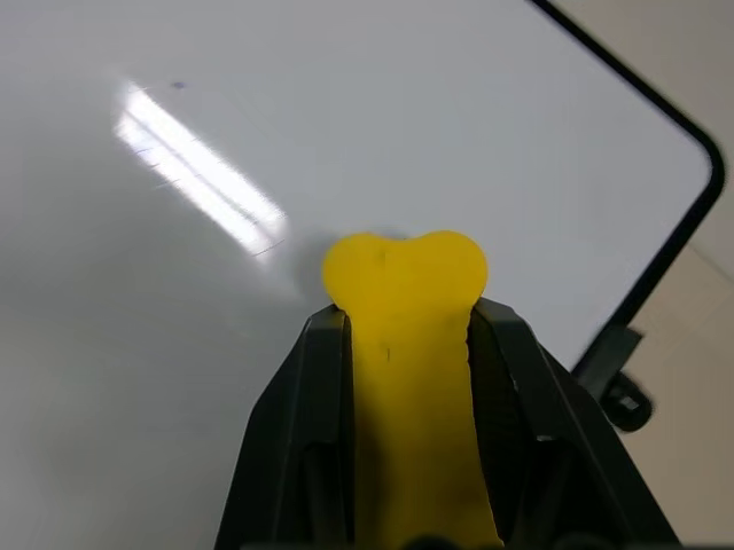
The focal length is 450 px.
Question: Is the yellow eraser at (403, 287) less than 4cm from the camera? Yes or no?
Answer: No

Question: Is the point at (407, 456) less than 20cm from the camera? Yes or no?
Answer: Yes

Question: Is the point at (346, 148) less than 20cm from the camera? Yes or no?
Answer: Yes

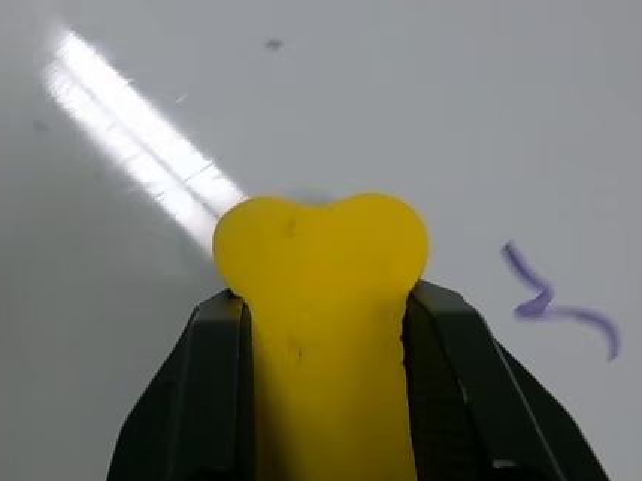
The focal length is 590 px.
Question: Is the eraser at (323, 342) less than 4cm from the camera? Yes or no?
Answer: No

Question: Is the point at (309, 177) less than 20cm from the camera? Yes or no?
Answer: Yes

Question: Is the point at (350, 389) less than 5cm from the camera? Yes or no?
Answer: No

